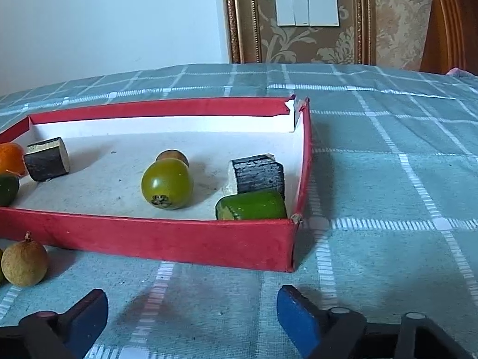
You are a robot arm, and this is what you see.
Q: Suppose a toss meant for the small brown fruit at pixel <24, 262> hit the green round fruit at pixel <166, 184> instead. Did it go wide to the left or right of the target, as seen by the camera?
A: right
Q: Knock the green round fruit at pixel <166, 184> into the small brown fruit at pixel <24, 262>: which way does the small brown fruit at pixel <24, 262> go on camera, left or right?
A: left
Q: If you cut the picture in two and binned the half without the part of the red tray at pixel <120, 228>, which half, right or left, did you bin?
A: right
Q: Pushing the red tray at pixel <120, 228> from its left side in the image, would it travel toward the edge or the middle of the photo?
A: the middle
